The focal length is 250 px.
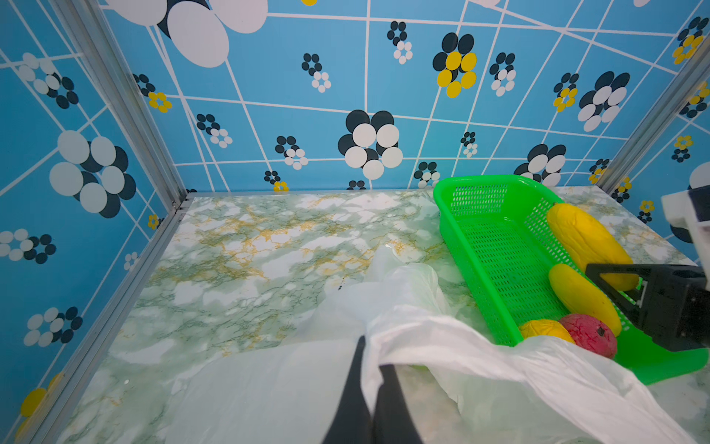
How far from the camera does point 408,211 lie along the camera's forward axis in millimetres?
594

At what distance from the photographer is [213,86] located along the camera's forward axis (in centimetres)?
47.6

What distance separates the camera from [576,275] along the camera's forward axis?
427 mm

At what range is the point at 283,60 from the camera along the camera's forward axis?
0.469 metres

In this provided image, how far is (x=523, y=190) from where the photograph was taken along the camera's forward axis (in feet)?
1.821

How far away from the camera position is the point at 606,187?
0.746 m

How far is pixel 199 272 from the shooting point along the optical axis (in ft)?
1.421

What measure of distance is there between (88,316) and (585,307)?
0.796 meters

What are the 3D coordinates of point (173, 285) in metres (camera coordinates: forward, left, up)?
(0.412, 0.328, -0.124)

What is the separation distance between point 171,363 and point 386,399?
0.408m

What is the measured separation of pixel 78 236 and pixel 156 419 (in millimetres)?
291

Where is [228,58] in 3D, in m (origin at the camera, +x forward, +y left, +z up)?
(0.454, 0.261, 0.253)

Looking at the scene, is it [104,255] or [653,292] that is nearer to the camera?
[653,292]

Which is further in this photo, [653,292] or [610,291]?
[610,291]

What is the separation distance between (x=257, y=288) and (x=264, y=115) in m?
0.327

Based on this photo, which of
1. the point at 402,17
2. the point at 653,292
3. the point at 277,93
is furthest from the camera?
the point at 277,93

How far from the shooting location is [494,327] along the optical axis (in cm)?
36.7
